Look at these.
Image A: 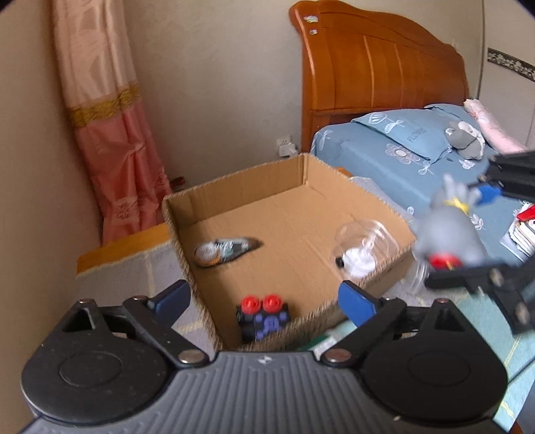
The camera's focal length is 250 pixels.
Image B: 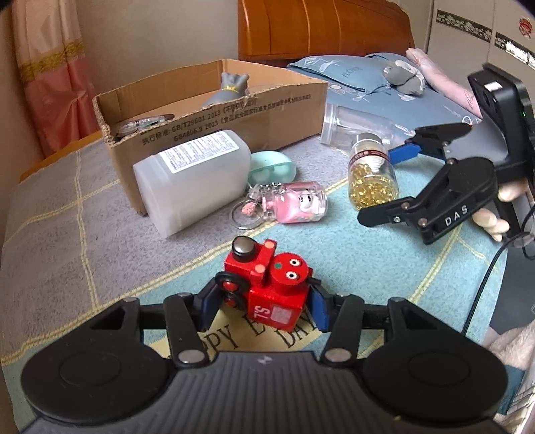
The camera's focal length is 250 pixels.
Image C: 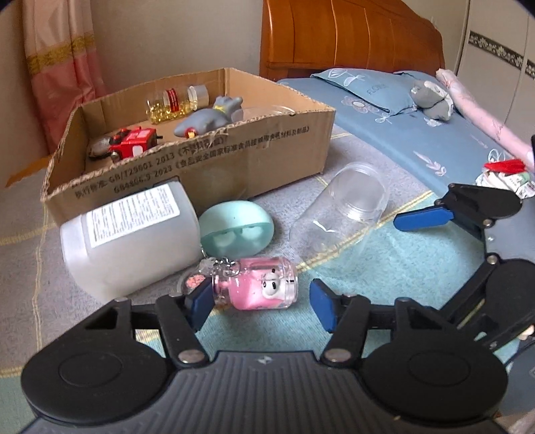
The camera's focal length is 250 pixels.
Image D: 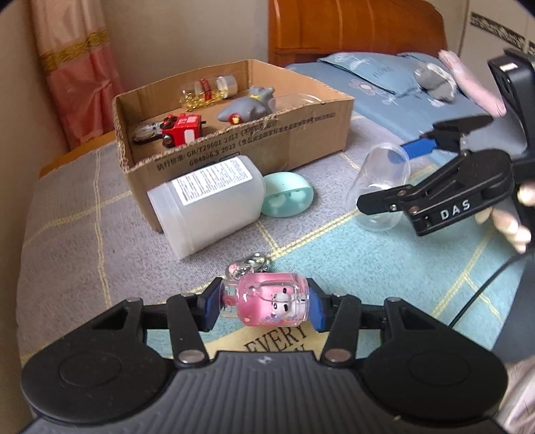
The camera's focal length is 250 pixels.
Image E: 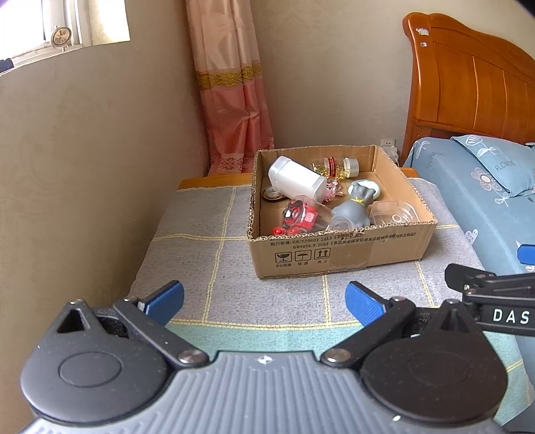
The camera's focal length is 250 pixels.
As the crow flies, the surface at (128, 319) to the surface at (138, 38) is 23.8 in.
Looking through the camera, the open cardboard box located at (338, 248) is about 11.6 in away.
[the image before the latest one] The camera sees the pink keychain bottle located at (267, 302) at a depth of 5.0 in.
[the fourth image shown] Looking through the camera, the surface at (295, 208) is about 9.0 in away.
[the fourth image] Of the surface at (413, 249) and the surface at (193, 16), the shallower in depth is the surface at (413, 249).
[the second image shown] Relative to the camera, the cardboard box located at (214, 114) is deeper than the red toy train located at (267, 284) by 2.8 in.
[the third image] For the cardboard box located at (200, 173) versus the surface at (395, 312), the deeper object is the cardboard box located at (200, 173).
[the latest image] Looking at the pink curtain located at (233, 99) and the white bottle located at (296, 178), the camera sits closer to the white bottle.
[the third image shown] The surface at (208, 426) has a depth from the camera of 1.4 in.
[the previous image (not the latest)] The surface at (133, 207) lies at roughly 9.6 in from the camera.
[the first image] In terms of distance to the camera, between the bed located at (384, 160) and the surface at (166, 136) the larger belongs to the surface at (166, 136).
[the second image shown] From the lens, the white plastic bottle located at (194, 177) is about 6.4 in away.
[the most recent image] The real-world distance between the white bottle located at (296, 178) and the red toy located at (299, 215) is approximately 2.3 in.
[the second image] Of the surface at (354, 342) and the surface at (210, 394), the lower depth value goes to the surface at (210, 394).
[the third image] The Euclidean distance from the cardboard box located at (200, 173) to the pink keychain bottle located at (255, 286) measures 3.6 in.
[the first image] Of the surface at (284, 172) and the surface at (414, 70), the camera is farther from the surface at (414, 70).
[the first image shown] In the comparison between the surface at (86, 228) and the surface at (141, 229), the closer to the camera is the surface at (86, 228).
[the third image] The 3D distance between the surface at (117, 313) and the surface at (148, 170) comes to 3.9 in.
